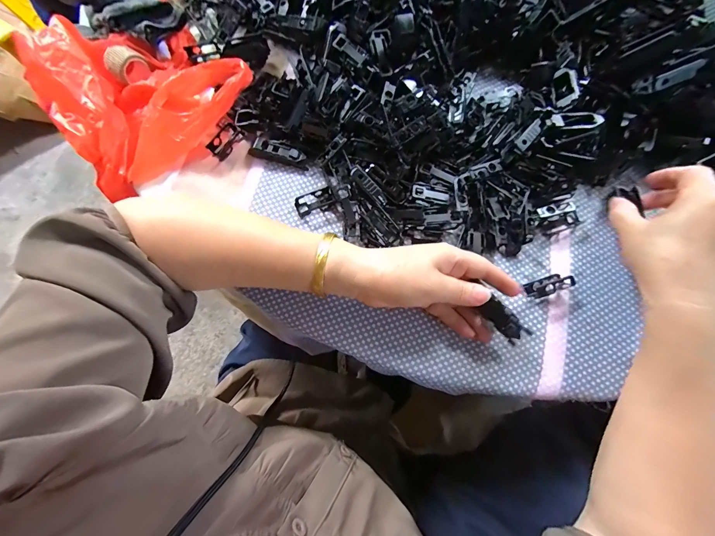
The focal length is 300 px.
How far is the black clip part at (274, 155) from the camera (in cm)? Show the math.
Edges: (252, 144), (306, 160)
Real size ~ 5.9 cm
Size in pixels = sqrt((306 - 252)**2 + (160 - 144)**2) = 56 px
Distance from the camera = focal length * real size / size in pixels = 300 * 5.9 / 56 = 31.6 cm
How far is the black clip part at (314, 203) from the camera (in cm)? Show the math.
Edges: (296, 209), (333, 193)
Real size ~ 4.1 cm
Size in pixels = sqrt((333 - 296)**2 + (209 - 193)**2) = 40 px
Distance from the camera = focal length * real size / size in pixels = 300 * 4.1 / 40 = 30.8 cm
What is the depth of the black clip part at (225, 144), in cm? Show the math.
Edges: (236, 126), (212, 155)
Real size ~ 4.0 cm
Size in pixels = sqrt((236 - 212)**2 + (155 - 126)**2) = 38 px
Distance from the camera = focal length * real size / size in pixels = 300 * 4.0 / 38 = 31.6 cm
